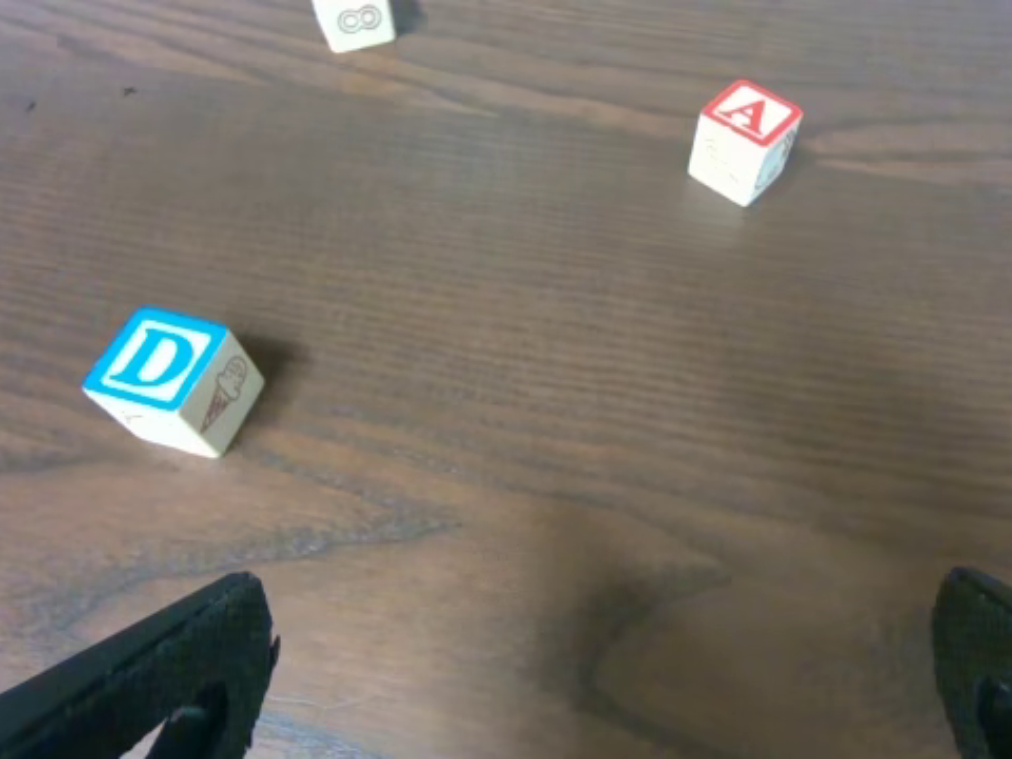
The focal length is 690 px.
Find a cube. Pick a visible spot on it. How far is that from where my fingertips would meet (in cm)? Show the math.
Where the fingertips would meet: at (588, 627), depth ≈ 9.5 cm
Cube: at (171, 380), depth ≈ 18.9 cm
Ahead = object depth - fingertip depth = 18.9 - 9.5 = 9.4 cm
Right of the fingertips ≈ -11.6 cm
Down from the fingertips ≈ -3.4 cm
Total distance = sqrt(ahead^2 + right^2 + down^2) = sqrt(9.4^2 + (-11.6)^2 + (-3.4)^2) = 15.3 cm
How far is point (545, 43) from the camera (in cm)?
32.6
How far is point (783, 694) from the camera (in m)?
0.184
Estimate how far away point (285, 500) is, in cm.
20.5
